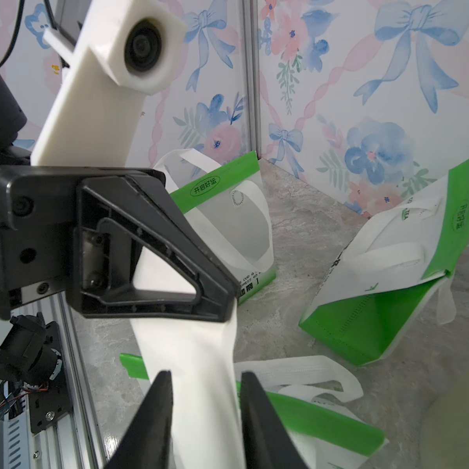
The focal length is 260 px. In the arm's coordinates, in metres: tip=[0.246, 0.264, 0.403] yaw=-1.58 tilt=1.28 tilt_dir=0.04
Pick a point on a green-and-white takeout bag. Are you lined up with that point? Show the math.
Green-and-white takeout bag: pixel (399, 259)
Where the gripper would land, going straight down: below the image
Error right in the image ≈ 0.197 m
Error up in the image ≈ 0.175 m
Image right, in the arm's axes = (cos(yaw), sin(yaw)) = (cos(-1.58), sin(-1.58)) = (-0.009, -1.000)
Image up, in the arm's axes = (-sin(yaw), cos(yaw)) = (1.000, -0.009)
Move = error right × image right + error up × image up = 0.197 × (-0.009, -1.000) + 0.175 × (1.000, -0.009) = (0.173, -0.199) m
Target = tip + move = (0.246, 0.264) + (0.173, -0.199) = (0.419, 0.065) m
Distance to move = √(0.173² + (-0.199)²) = 0.264 m
Lined up (within 0.02 m)? 0.264 ≥ 0.02, so no
